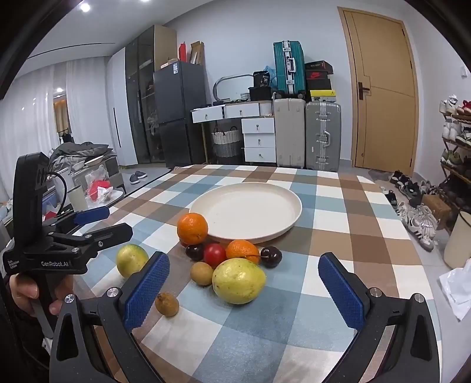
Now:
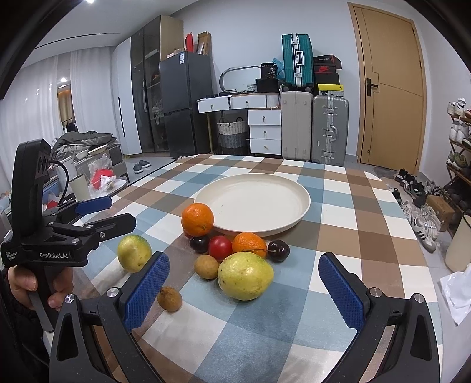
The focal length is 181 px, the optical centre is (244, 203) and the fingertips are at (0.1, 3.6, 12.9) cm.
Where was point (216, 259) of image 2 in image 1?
[211, 266]
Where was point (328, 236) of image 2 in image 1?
[321, 240]
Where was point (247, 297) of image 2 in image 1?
[241, 301]
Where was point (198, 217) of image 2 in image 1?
[193, 226]
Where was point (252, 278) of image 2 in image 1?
[244, 282]
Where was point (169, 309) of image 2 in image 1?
[167, 314]
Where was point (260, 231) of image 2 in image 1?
[253, 238]
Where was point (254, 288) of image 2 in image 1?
[247, 291]
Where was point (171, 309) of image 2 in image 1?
[169, 314]
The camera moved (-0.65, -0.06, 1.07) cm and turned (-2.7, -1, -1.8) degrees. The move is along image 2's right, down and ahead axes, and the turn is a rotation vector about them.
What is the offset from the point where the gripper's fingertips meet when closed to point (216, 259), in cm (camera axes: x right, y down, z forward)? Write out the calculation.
In image 1: (211, 266)
Lens distortion: small
Without the rotation = (211, 266) rotated by (2.7, 1, 1.8) degrees = (213, 255)
Shift in y = 255 − 259 = -4 px, too small to triangulate
Depth by eye ≈ 23.8 cm
Right of the camera ≈ -3.7 cm
Down from the camera ≈ 7.6 cm
Offset = (right, down, depth) − fingertips = (-3.7, 7.6, 23.8) − (0.1, 3.6, 12.9) = (-3.8, 4.0, 10.9) cm
Would closing now pinch that exact spot? no
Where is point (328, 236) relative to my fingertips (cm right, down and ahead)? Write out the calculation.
In image 1: (321, 240)
Lens distortion: small
Without the rotation = (321, 240) rotated by (2.7, 1, 1.8) degrees = (323, 234)
Shift in x = 323 − 328 = -5 px, too small to triangulate
Depth by eye ≈ 28.2 cm
Right of the camera ≈ 14.5 cm
Down from the camera ≈ 5.6 cm
Offset = (right, down, depth) − fingertips = (14.5, 5.6, 28.2) − (0.1, 3.6, 12.9) = (14.4, 2.0, 15.3) cm
Would closing now pinch that exact spot? no
